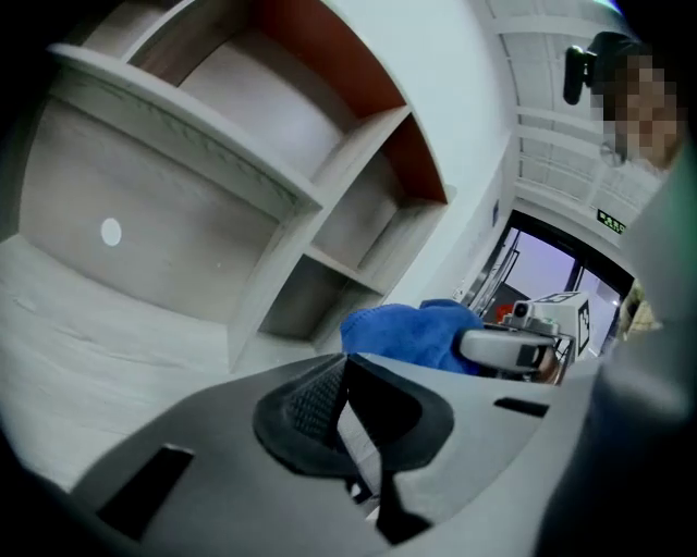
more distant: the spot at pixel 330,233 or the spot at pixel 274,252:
the spot at pixel 330,233
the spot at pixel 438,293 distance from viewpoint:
107.3 centimetres
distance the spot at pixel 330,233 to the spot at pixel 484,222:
131.1 centimetres
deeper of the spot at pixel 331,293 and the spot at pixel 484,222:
the spot at pixel 484,222
